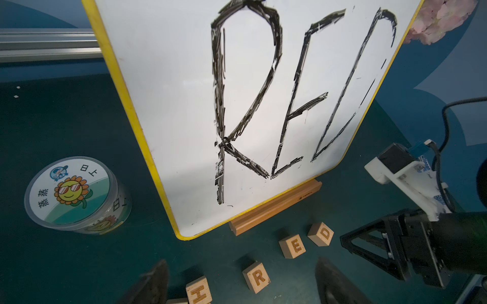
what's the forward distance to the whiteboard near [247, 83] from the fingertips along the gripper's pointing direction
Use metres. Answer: That'd be 0.103 metres.
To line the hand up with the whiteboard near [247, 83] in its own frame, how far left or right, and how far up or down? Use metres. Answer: To line the gripper up with the whiteboard near [247, 83] in its own frame, it should move 0.007 metres right and 0.080 metres up.
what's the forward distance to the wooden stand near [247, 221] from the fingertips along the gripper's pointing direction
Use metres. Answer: That'd be 0.134 metres.
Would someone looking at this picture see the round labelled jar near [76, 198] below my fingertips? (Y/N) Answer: N.
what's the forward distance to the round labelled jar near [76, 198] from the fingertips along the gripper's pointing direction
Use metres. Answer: That'd be 0.096 metres.
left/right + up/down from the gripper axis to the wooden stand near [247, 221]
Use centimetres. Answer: The gripper should go 1.1 centimetres right and 10.1 centimetres down.
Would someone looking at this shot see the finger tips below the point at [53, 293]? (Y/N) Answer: N.
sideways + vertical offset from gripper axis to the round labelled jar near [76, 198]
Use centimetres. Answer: Shift 18.7 centimetres left and 3.2 centimetres down.
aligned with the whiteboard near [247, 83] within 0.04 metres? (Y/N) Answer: N
